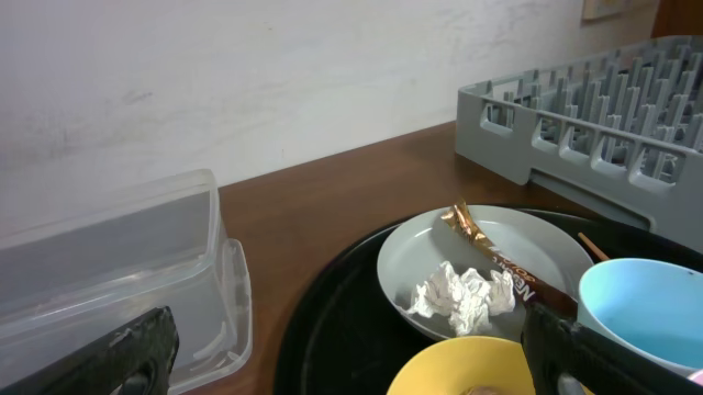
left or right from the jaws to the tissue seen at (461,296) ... right
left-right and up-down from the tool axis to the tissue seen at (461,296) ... right by 9 centimeters, down by 12 centimeters
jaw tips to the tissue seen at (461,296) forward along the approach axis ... 14 centimeters
